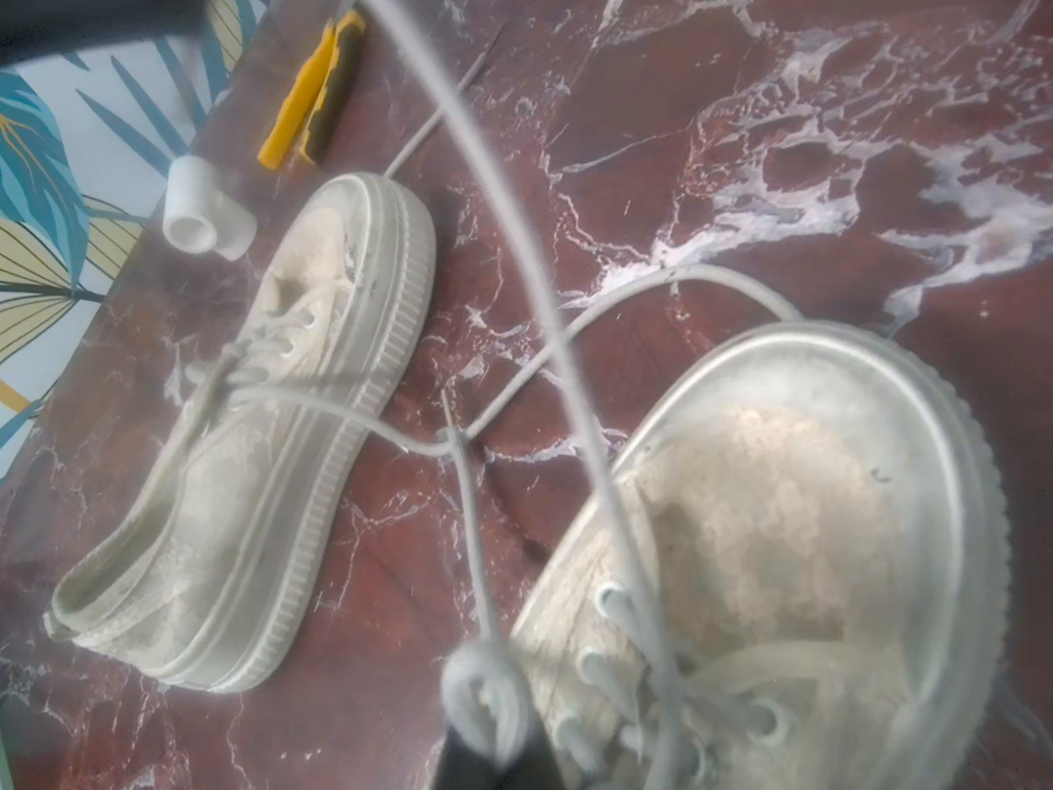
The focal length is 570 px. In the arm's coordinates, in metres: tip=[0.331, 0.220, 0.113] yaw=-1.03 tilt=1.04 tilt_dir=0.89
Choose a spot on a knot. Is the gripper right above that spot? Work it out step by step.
Knot: at (490, 711)
Going straight down, the gripper lands at: (587, 734)
Gap right in the image: about 0.002 m
Gap up in the image: about 0.003 m
Image right, in the arm's axes = (cos(yaw), sin(yaw)) = (cos(-1.03), sin(-1.03)) = (0.515, -0.857)
Image up, in the arm's axes = (-sin(yaw), cos(yaw)) = (0.857, 0.515)
Move = gap right * image right + gap up * image up = 0.002 * (0.515, -0.857) + 0.003 * (0.857, 0.515) = (0.004, 0.000) m
Target = tip + move = (0.331, 0.220) + (0.004, 0.000) = (0.335, 0.220) m
Distance to move = sqrt(0.004^2 + 0.000^2) = 0.004 m
Lined up (within 0.02 m)? 0.004 < 0.02, so yes
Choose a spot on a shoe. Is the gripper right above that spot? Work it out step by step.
Shoe: at (187, 596)
Going straight down, the gripper lands at: (587, 734)
Gap right in the image: about -0.174 m
Gap up in the image: about 0.045 m
Image right, in the arm's axes = (cos(yaw), sin(yaw)) = (cos(-1.03), sin(-1.03)) = (0.515, -0.857)
Image up, in the arm's axes = (-sin(yaw), cos(yaw)) = (0.857, 0.515)
Move = gap right * image right + gap up * image up = -0.174 * (0.515, -0.857) + 0.045 * (0.857, 0.515) = (-0.051, 0.172) m
Target = tip + move = (0.331, 0.220) + (-0.051, 0.172) = (0.280, 0.392) m
Distance to move = sqrt((-0.051)^2 + 0.172^2) = 0.179 m
Lined up (within 0.02 m)? 0.179 >= 0.02, so no
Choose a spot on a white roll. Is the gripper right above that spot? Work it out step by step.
White roll: at (210, 221)
Going straight down, the gripper lands at: (587, 734)
Gap right in the image: about -0.269 m
Gap up in the image: about 0.296 m
Image right, in the arm's axes = (cos(yaw), sin(yaw)) = (cos(-1.03), sin(-1.03)) = (0.515, -0.857)
Image up, in the arm's axes = (-sin(yaw), cos(yaw)) = (0.857, 0.515)
Move = gap right * image right + gap up * image up = -0.269 * (0.515, -0.857) + 0.296 * (0.857, 0.515) = (0.115, 0.383) m
Target = tip + move = (0.331, 0.220) + (0.115, 0.383) = (0.446, 0.603) m
Distance to move = sqrt(0.115^2 + 0.383^2) = 0.400 m
Lined up (within 0.02 m)? 0.400 >= 0.02, so no
